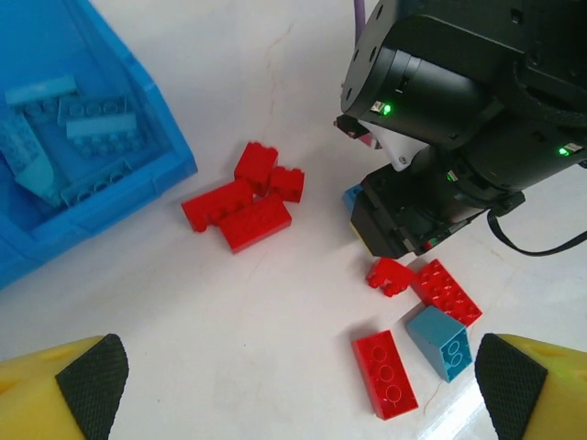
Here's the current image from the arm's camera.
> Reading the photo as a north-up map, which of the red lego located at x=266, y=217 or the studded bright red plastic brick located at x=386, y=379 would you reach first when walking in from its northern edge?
The red lego
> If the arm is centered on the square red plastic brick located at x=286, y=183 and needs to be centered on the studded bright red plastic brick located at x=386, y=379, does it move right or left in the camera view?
Right
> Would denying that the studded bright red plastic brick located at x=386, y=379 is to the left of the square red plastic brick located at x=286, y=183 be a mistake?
No
